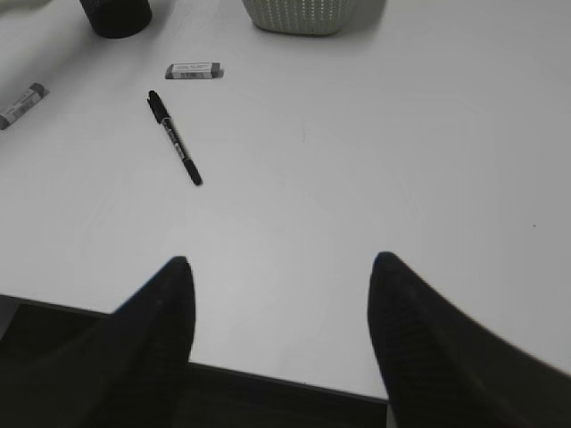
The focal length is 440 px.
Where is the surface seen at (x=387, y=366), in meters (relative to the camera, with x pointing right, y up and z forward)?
(0.024, -0.041, 0.106)

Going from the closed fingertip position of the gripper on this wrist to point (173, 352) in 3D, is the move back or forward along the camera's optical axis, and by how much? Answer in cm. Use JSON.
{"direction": "back", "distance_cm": 2.0}

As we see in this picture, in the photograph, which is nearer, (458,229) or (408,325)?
(408,325)

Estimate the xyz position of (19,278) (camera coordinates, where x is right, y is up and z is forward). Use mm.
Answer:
(-226, -68, 372)

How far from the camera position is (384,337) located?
0.107m

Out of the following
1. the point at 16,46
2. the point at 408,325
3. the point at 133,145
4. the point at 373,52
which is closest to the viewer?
the point at 408,325

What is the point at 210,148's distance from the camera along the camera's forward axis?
439mm

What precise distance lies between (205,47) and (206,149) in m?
0.160

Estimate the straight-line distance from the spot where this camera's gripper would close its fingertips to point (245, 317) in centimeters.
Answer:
23.2

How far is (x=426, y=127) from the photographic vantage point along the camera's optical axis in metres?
0.438

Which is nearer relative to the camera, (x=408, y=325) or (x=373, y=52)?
(x=408, y=325)

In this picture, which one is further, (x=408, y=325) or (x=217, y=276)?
(x=217, y=276)

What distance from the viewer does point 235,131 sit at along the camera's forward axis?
1.477 feet

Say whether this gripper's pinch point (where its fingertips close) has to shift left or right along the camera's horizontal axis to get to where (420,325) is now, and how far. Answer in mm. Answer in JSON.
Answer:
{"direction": "right", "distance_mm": 27}

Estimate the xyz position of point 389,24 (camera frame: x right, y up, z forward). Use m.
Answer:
(0.123, 0.209, 0.531)

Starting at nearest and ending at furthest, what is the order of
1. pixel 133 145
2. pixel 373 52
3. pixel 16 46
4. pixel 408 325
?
pixel 408 325 < pixel 133 145 < pixel 373 52 < pixel 16 46

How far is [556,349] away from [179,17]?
1.755ft

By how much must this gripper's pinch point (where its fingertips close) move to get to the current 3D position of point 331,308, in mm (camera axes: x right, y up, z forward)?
(36, -61, 219)

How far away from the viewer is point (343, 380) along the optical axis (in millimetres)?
312

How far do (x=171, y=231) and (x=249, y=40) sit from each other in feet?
0.880

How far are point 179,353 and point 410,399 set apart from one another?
2.10 inches

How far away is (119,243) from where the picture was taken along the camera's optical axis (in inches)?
15.12

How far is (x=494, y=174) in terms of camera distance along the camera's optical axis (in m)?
0.403

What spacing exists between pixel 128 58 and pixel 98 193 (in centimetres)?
19.5

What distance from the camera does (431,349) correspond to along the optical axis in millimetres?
79

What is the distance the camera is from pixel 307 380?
0.313 metres

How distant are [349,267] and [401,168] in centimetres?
11.5
